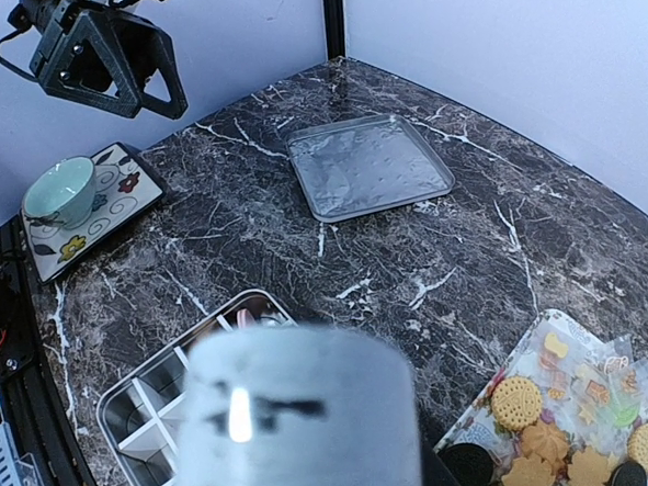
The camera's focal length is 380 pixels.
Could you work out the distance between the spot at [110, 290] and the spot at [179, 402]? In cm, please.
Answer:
20.1 centimetres.
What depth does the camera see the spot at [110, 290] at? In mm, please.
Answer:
386 millimetres.
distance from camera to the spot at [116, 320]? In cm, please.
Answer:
35.9 centimetres.
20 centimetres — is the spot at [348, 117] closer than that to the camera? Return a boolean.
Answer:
False
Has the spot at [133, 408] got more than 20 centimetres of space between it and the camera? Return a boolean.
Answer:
True
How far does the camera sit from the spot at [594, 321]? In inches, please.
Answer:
12.6 inches.
